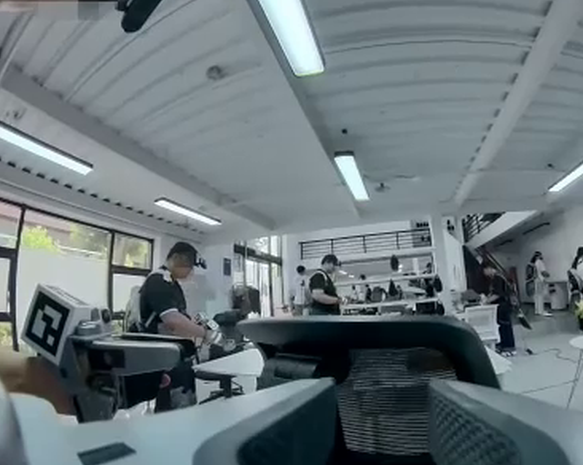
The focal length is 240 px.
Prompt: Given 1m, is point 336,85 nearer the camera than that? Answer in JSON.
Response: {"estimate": false}

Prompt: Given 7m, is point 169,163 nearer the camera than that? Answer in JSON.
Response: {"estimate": true}

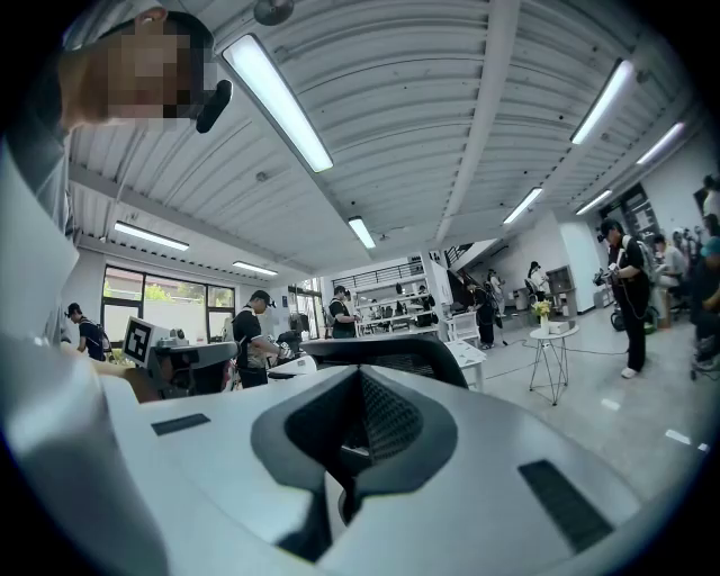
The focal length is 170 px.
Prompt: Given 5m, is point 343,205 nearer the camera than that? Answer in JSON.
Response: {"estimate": true}

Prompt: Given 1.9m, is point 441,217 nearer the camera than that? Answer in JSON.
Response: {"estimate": false}

